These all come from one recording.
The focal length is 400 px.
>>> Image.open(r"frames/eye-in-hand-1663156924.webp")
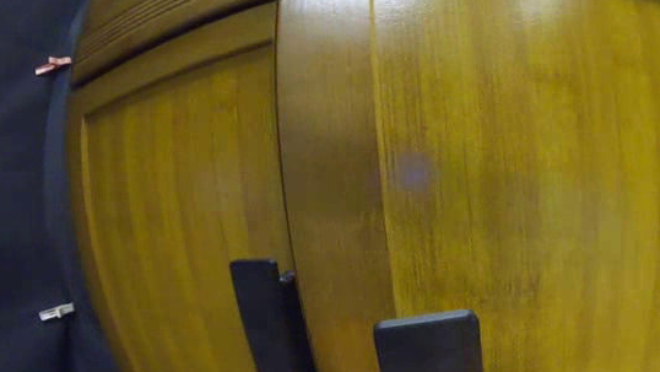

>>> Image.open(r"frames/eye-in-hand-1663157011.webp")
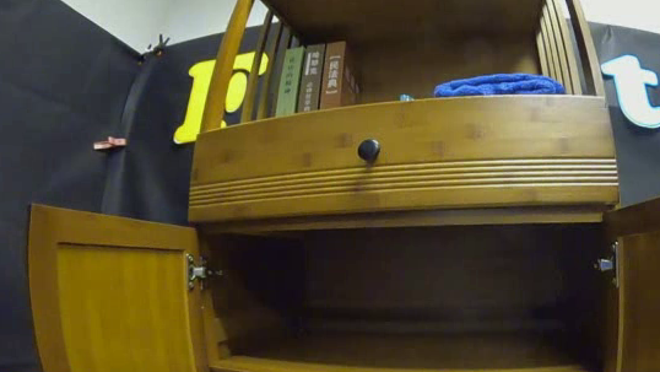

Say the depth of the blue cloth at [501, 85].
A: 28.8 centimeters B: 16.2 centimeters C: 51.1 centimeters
C
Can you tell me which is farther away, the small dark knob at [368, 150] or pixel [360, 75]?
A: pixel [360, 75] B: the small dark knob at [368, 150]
A
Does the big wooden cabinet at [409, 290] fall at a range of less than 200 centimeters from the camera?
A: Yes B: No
A
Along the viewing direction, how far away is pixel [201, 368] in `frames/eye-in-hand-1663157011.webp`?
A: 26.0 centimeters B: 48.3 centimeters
B
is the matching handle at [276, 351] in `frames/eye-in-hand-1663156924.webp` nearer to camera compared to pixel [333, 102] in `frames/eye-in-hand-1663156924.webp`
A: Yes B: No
B
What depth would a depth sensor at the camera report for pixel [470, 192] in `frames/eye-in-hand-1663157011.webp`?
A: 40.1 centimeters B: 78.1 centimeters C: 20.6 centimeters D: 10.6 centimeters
A
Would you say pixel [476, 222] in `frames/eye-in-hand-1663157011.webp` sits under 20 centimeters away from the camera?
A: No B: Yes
A
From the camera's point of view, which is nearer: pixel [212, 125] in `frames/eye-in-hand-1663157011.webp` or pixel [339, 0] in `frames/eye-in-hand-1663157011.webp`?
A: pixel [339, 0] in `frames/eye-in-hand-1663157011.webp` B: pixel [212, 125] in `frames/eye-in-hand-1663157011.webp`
B
